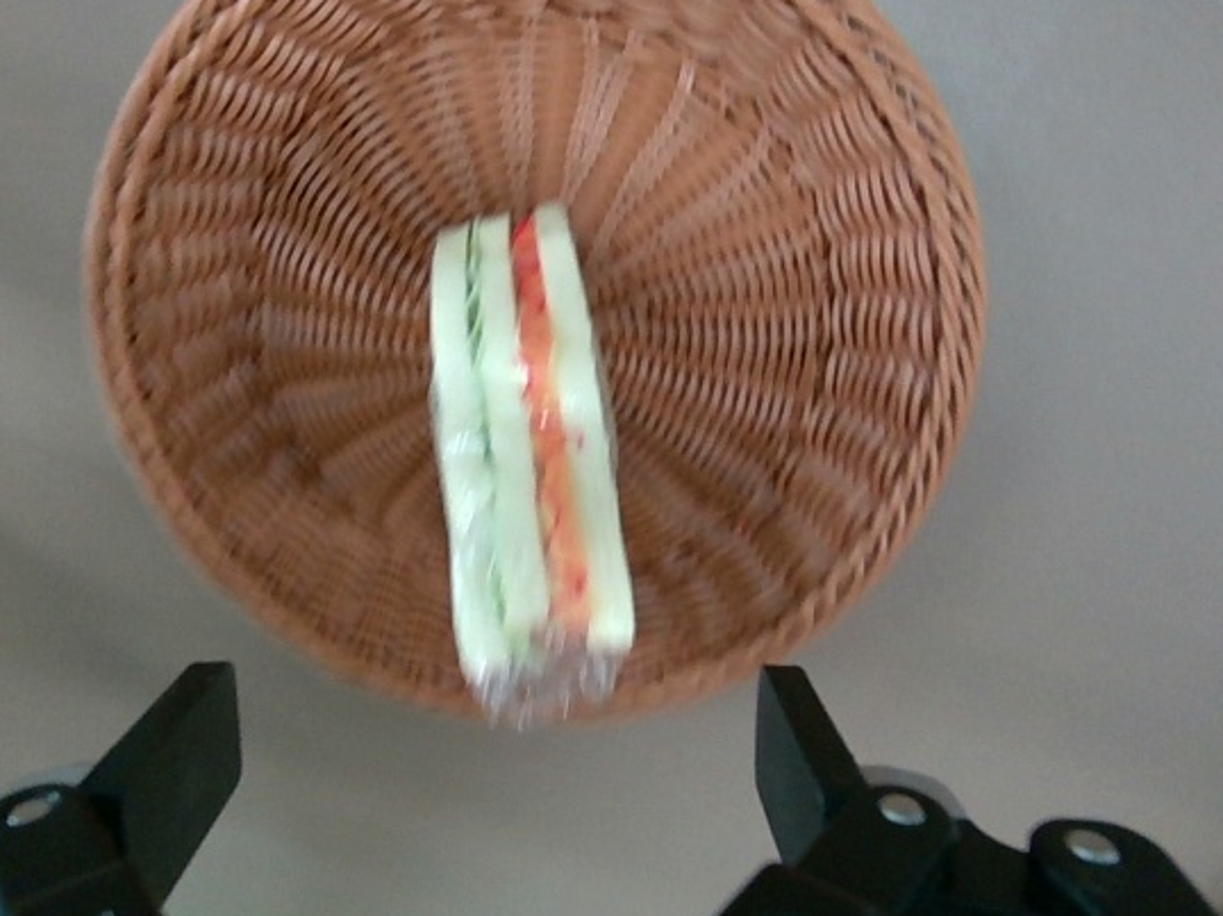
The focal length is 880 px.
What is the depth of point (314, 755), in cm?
41.9
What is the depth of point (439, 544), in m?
0.359
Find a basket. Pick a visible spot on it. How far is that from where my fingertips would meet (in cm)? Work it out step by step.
Where the fingertips would meet: pixel (504, 678), depth ≈ 16.3 cm
Basket: pixel (485, 32), depth ≈ 30.0 cm
Forward = object depth − fingertip depth = 30.0 − 16.3 = 13.7 cm
Right of the fingertips ≈ -1.7 cm
Down from the fingertips ≈ -17.6 cm
Distance = √(forward² + right² + down²) = √(13.7² + (-1.7)² + (-17.6)²) = 22.4 cm
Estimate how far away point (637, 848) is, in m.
0.423
